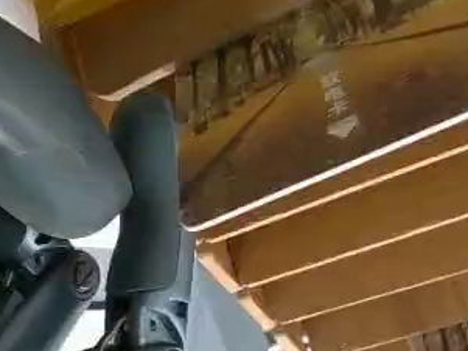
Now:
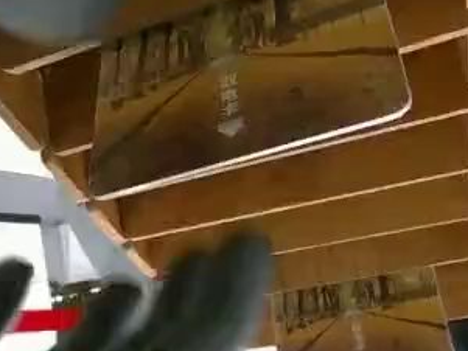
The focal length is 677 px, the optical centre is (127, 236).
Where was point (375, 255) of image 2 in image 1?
out of view
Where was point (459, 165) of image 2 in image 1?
out of view
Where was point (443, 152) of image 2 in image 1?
out of view
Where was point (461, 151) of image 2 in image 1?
out of view
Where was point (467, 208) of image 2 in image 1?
out of view
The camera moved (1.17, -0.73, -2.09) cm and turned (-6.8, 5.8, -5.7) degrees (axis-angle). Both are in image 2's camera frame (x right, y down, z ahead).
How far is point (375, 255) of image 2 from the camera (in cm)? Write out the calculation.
Same point in image 1: out of view, so can't triangulate
Depth ≈ 22.2 cm
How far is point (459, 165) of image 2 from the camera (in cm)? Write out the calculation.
Same point in image 1: out of view, so can't triangulate
Depth ≈ 17.2 cm
